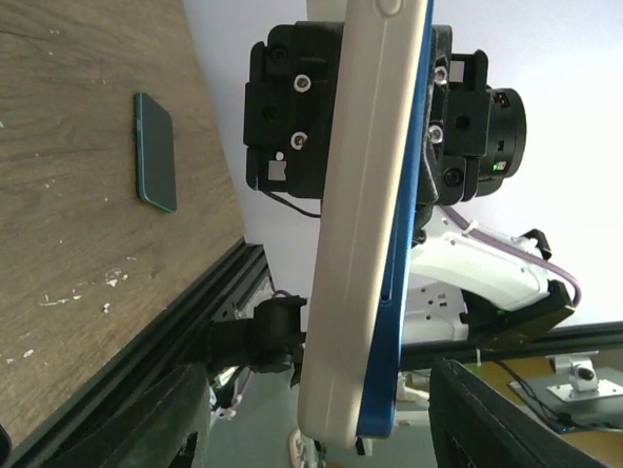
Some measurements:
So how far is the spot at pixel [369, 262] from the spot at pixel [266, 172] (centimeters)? 10.9
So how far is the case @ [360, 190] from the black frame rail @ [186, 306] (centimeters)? 50.2
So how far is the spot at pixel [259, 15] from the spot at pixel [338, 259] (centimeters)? 75.7
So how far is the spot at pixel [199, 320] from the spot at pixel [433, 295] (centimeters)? 31.0
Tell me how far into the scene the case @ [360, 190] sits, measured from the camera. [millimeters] 85
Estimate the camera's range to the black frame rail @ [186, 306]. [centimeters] 54.4
